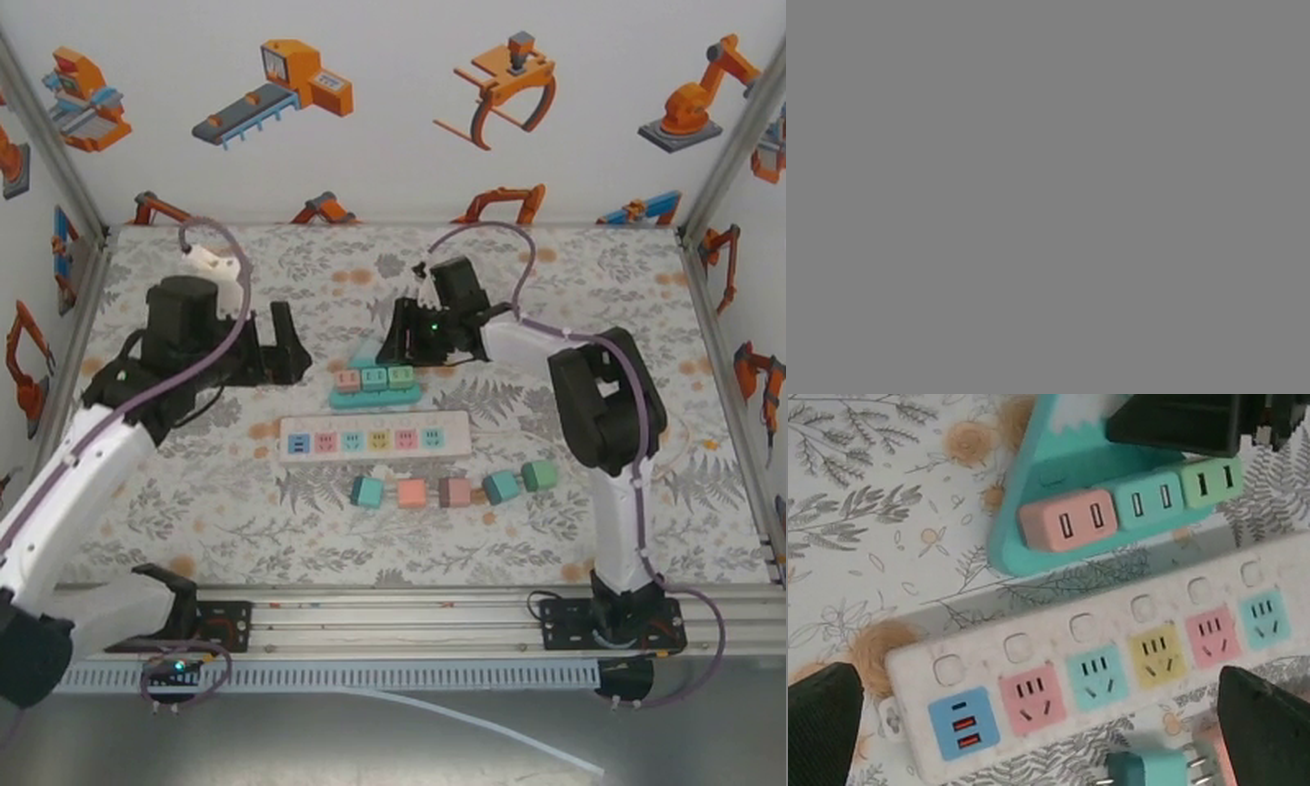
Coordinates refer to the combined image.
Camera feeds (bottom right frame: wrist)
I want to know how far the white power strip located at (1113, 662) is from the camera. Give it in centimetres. Roughly 35.7 centimetres.
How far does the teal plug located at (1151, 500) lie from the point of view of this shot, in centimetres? About 31.8 centimetres.
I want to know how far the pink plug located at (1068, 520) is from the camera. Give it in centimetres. 30.1 centimetres, roughly.
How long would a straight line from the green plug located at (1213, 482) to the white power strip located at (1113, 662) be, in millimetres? Straight line: 119 millimetres.
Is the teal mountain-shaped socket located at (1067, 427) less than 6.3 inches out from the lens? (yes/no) no
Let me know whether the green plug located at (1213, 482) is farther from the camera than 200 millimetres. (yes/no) yes
